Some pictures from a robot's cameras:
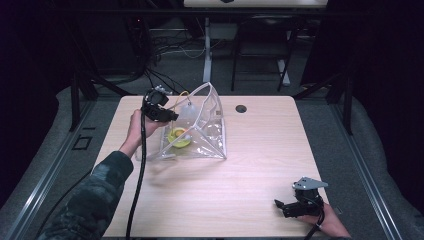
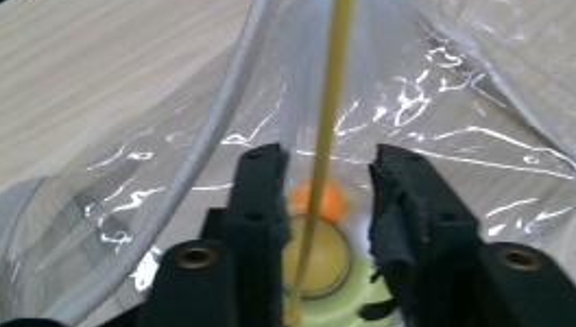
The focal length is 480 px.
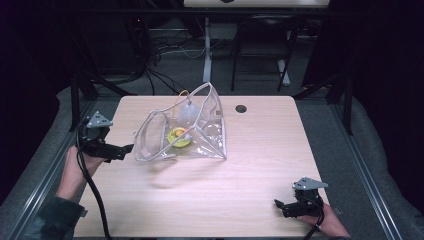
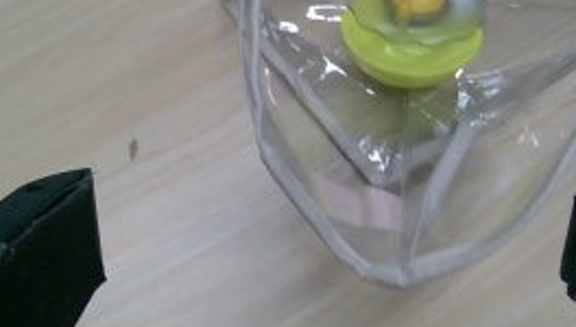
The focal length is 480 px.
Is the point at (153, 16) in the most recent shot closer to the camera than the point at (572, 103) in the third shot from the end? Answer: no
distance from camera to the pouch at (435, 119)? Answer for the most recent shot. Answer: about 30.7 centimetres
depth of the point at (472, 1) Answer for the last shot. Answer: about 28.8 centimetres
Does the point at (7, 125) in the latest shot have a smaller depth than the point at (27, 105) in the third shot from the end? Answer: no
